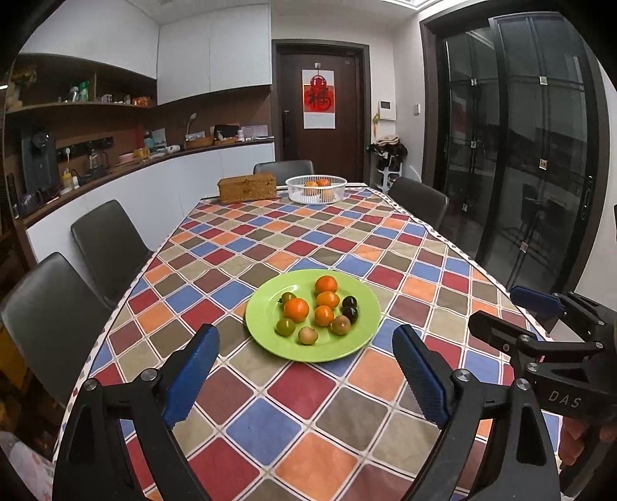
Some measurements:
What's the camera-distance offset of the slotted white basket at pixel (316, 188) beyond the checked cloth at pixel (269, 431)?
It's 637 mm farther away.
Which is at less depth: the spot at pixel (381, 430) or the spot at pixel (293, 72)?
The spot at pixel (381, 430) is nearer the lens.
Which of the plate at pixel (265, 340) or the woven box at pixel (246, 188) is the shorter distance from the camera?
The plate is in front.
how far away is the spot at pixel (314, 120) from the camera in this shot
Maybe 2136 mm.
